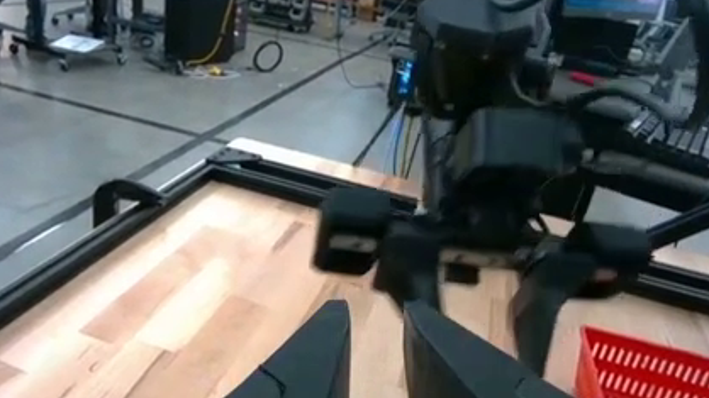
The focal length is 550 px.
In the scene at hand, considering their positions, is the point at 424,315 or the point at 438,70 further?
the point at 438,70

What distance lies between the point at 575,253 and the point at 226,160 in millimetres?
558

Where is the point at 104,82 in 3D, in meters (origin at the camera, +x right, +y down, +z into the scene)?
(-1.727, -0.805, 3.734)

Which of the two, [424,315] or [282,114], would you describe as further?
[282,114]

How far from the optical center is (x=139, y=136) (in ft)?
9.88

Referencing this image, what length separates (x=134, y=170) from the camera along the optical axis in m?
2.64

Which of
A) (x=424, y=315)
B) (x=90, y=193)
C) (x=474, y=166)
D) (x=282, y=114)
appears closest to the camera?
(x=424, y=315)

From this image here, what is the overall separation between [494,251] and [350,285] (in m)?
0.28

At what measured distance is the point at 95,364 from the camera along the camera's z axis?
16.23 inches

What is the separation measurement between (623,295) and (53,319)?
61.4cm

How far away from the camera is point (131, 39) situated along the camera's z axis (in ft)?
14.74

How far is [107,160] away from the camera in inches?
105.59

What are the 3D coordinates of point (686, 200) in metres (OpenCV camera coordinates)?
(0.537, 0.004, 0.914)

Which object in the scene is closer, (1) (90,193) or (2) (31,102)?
(1) (90,193)

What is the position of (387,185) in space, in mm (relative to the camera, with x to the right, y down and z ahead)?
(47, -19, 818)

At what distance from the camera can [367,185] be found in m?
0.80

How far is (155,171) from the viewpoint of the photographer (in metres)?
2.66

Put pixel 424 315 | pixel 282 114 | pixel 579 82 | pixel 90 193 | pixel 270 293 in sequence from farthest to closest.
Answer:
pixel 282 114, pixel 90 193, pixel 579 82, pixel 270 293, pixel 424 315

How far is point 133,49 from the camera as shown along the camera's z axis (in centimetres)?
443.3

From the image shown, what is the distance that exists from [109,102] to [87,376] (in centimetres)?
338.3

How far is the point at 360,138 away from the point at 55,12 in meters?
2.78

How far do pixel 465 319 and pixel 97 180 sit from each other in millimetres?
2334

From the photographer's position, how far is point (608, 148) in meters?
0.98
